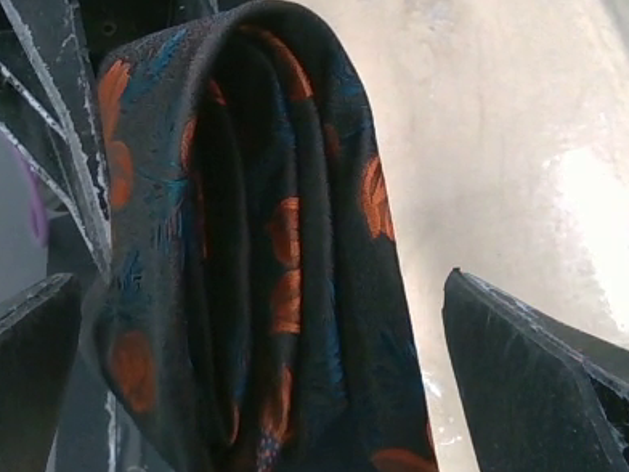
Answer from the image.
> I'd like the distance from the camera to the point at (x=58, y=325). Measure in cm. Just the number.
13
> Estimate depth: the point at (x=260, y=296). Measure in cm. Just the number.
13
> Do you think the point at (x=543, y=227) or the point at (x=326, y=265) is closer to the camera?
point at (x=326, y=265)
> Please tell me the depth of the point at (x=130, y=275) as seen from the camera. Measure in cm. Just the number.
13
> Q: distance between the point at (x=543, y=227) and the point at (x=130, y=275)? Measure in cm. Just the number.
30
